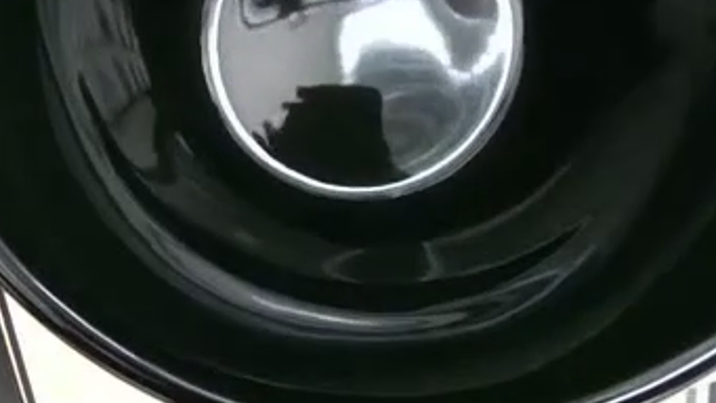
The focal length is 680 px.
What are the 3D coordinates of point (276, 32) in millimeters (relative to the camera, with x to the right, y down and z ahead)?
(-18, -36, 148)

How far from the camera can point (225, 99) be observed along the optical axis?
0.15 metres

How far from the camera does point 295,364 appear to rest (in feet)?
0.31

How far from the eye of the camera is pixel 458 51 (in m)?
0.15

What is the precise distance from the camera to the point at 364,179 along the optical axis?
15.0cm

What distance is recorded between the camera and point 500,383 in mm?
84

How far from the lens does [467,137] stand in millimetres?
151

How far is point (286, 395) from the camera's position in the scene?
0.08 meters

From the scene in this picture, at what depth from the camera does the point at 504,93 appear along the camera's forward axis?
149 millimetres

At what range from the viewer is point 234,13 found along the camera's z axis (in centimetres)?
14.6

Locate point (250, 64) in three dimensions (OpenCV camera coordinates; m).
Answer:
(-0.023, -0.029, 0.147)

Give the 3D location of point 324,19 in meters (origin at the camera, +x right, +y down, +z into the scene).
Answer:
(-0.008, -0.039, 0.148)
